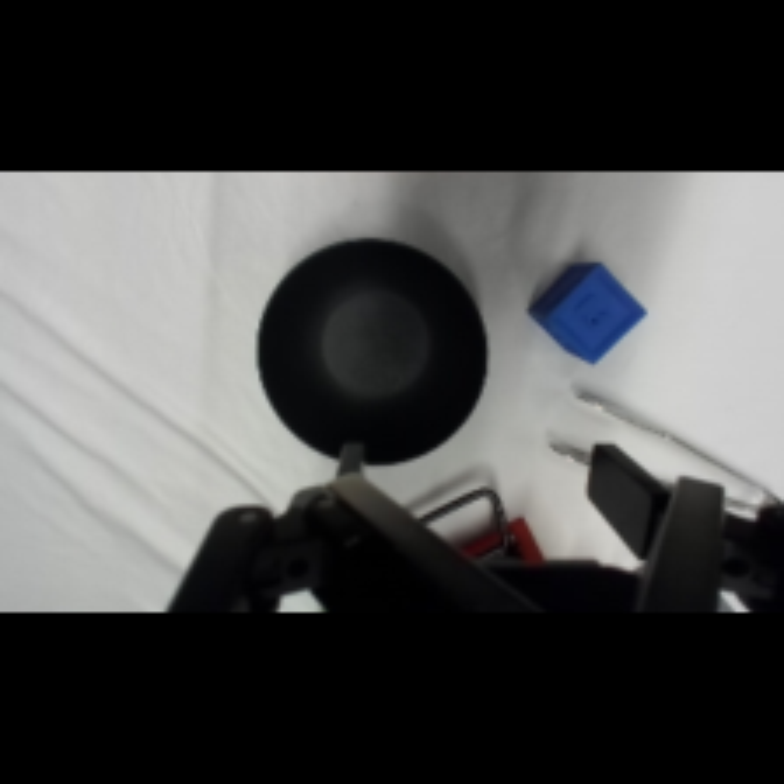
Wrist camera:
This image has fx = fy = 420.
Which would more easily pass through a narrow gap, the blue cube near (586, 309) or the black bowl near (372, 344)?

the blue cube

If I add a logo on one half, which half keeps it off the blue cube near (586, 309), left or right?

left

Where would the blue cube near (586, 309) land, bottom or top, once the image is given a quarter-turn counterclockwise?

top

